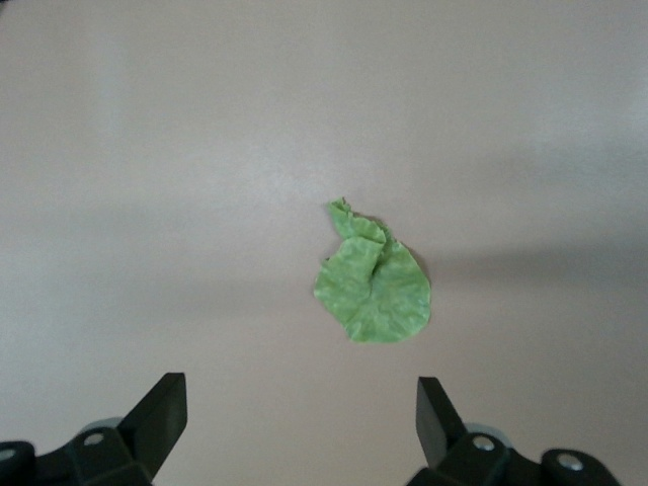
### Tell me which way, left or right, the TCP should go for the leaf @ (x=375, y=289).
right

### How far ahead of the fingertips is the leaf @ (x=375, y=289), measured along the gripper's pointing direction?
21.9cm

